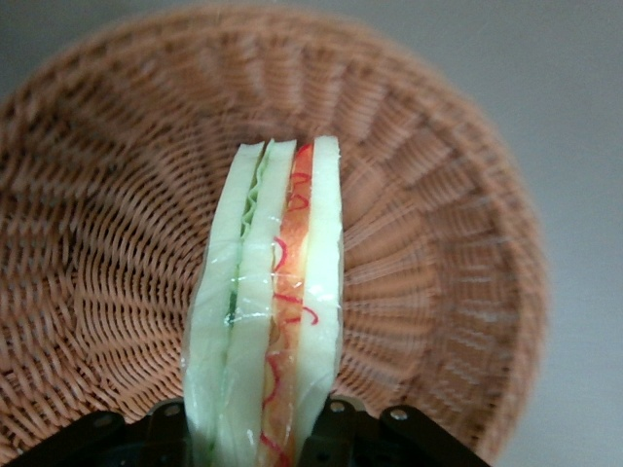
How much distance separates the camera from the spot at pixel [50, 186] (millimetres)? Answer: Estimated at 189 mm.
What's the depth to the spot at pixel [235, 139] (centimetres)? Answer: It's 20.6 cm away.
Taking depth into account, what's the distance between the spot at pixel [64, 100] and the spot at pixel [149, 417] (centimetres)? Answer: Just about 14.0 cm.
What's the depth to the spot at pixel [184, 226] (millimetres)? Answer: That's 212 mm.
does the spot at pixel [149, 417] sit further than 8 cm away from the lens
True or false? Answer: true
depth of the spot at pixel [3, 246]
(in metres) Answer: The spot at pixel [3, 246] sits about 0.185 m away.
